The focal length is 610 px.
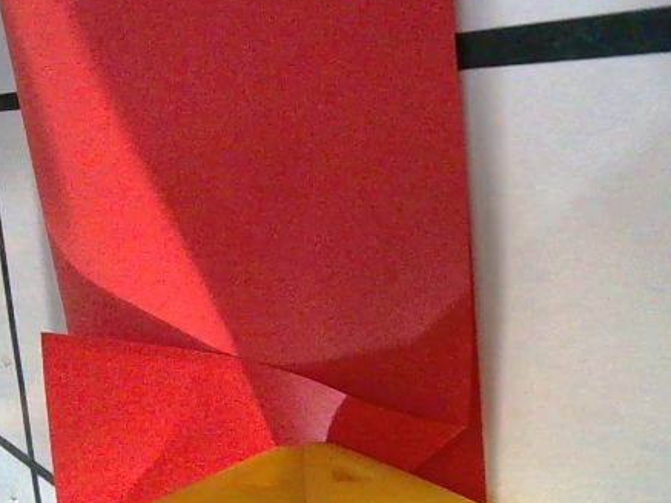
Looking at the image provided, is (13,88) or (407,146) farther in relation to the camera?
(13,88)

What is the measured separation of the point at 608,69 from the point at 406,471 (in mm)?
55

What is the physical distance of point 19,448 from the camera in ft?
0.560

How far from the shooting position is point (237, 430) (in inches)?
4.02

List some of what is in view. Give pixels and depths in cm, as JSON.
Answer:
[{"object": "sheet", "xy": [244, 112], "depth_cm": 8.7}]

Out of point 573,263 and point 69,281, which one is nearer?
point 573,263

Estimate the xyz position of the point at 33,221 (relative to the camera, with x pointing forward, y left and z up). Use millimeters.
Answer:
(139, 72, 7)

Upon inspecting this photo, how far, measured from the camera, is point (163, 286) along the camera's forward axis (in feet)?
0.354

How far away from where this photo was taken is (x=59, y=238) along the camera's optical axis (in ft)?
0.419

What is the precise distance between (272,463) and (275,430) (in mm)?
15

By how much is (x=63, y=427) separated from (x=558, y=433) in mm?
110

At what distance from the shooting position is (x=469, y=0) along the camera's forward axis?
6.6cm

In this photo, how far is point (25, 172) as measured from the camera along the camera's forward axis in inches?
5.36

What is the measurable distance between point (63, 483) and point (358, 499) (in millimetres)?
97

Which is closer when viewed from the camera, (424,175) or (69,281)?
(424,175)

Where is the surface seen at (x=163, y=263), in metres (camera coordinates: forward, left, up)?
(0.106, 0.031, -0.002)

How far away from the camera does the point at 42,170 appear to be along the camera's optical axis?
0.127 metres

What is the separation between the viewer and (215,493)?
7.4cm
